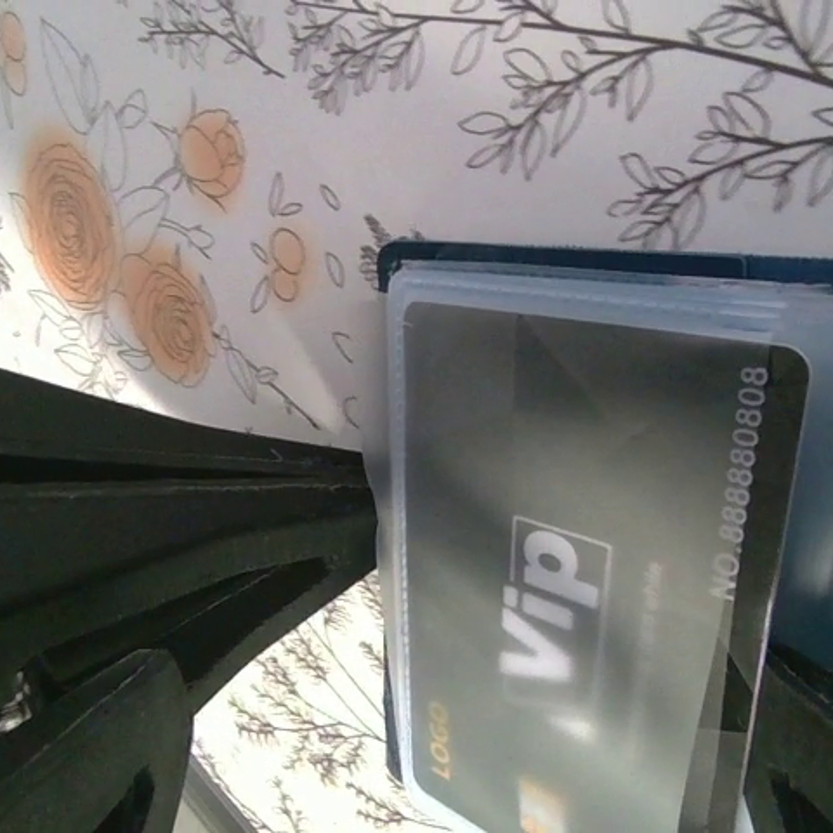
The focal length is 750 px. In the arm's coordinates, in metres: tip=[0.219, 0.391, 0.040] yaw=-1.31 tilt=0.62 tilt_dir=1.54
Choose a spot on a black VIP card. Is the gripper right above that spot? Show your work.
Black VIP card: pixel (599, 434)
Where the gripper would land: (529, 634)
Error right in the image: about 0.010 m
Error up in the image: about 0.033 m
Image right, in the arm's axes = (cos(yaw), sin(yaw)) = (cos(-1.31), sin(-1.31)) = (0.258, -0.966)
Image up, in the arm's axes = (-sin(yaw), cos(yaw)) = (0.966, 0.258)
Move = error right * image right + error up * image up = 0.010 * (0.258, -0.966) + 0.033 * (0.966, 0.258) = (0.034, -0.001) m
New position = tip + move = (0.219, 0.391) + (0.034, -0.001) = (0.253, 0.390) m
Distance to move = sqrt(0.034^2 + (-0.001)^2) = 0.034 m
Lined up (within 0.02 m)? 0.034 >= 0.02, so no
